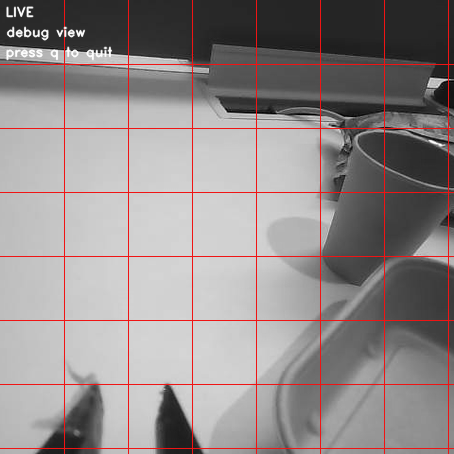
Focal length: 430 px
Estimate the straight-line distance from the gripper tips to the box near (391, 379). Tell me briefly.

Distance from the claw tips to the box near (391, 379) is estimated at 21.4 centimetres.

